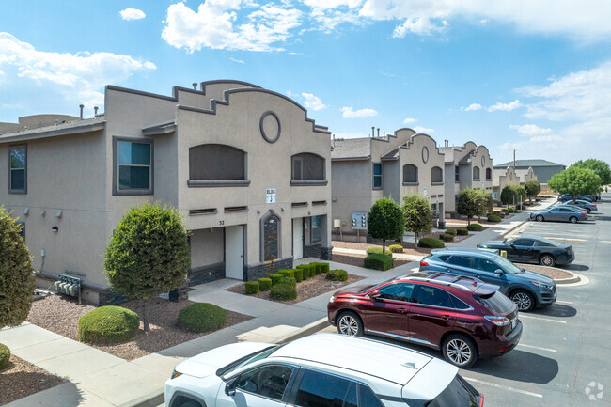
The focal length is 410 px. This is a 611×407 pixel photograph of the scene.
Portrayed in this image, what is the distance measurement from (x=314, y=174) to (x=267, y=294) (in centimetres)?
783

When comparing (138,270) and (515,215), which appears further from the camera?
(515,215)

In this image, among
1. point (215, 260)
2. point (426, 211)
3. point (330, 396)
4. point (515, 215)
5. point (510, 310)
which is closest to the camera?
point (330, 396)

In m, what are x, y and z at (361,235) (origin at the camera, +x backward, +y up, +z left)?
(-28.33, -2.22, -3.88)

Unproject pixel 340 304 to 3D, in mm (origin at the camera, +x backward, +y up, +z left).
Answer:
(-10625, -2616, -917)

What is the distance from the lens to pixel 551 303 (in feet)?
42.0

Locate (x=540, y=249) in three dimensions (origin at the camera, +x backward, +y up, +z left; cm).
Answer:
(-1994, -225, -1149)

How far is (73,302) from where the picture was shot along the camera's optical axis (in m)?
13.8

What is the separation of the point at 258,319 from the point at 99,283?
5.54 m

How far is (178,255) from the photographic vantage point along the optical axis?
11.1 m

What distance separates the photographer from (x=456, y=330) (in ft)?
28.9

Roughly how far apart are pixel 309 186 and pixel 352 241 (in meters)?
9.38

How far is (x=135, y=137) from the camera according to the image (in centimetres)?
1400

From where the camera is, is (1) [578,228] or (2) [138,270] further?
(1) [578,228]

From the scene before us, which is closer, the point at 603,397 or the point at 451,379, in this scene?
the point at 451,379

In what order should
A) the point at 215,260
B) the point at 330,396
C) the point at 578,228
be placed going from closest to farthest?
the point at 330,396
the point at 215,260
the point at 578,228

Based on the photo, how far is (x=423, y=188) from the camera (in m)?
31.5

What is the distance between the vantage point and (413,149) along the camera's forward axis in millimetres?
30312

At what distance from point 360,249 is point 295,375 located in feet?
66.8

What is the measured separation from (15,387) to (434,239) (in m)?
23.0

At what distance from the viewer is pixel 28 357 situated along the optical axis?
361 inches

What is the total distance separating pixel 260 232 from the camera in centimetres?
1709

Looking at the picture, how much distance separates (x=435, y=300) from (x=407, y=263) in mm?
12020
